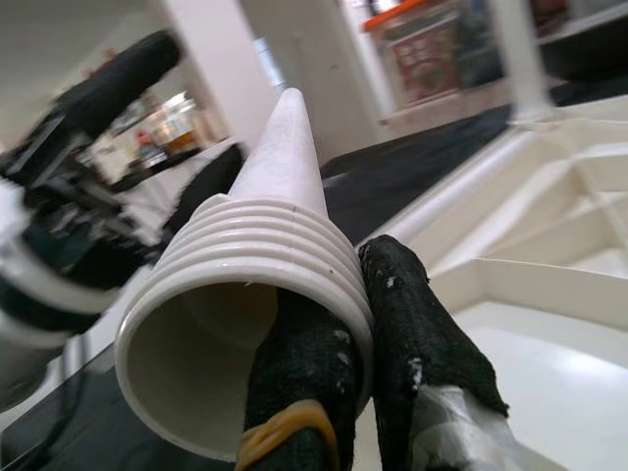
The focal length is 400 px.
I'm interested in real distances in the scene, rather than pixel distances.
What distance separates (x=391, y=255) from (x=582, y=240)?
0.794 ft

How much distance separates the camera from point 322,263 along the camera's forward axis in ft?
0.22

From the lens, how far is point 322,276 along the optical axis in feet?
0.21

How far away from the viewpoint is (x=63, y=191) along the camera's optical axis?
18.0cm

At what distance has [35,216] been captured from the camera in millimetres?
185

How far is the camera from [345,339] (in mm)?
61

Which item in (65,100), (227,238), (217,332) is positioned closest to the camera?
(227,238)

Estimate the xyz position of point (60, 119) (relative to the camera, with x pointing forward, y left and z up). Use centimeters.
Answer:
(17.3, 11.3, 5.0)

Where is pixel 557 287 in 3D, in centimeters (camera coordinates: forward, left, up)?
(24.1, -14.9, -3.4)

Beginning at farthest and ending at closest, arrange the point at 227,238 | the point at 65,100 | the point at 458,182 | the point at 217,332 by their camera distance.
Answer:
the point at 458,182, the point at 65,100, the point at 217,332, the point at 227,238

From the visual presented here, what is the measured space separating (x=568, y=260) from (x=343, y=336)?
0.841 feet

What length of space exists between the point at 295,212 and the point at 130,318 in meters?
0.03

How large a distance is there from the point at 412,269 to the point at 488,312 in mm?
210

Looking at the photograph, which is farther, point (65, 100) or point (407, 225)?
point (407, 225)

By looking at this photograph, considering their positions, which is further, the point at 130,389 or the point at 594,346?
the point at 594,346

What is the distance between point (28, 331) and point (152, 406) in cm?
17.2

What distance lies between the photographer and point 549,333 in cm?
22.2

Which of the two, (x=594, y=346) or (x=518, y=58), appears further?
(x=518, y=58)

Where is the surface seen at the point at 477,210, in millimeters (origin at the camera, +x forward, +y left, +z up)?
(383, -157, 22)

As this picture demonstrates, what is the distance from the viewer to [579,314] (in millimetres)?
221

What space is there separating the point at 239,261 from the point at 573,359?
8.17 inches

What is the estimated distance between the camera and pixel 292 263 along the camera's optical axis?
0.06 m

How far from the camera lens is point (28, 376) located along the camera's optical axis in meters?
0.22
